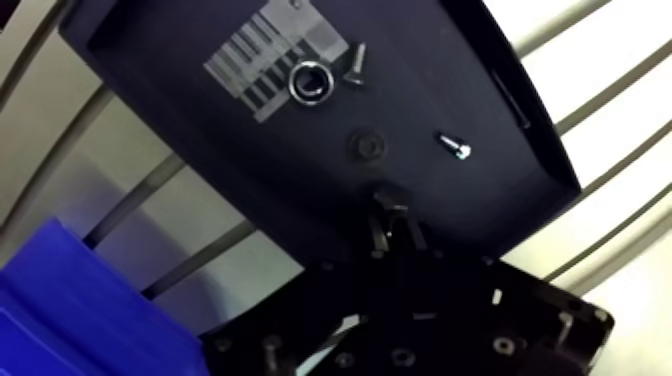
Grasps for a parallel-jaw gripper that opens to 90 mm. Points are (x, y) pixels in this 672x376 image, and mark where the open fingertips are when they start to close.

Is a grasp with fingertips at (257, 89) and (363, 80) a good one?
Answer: No

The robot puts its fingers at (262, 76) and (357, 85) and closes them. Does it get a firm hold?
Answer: No

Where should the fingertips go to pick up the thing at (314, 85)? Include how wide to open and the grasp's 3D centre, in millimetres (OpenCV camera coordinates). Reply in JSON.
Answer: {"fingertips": [[276, 137], [349, 16]], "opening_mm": 59, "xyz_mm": [-4, -46, 151]}

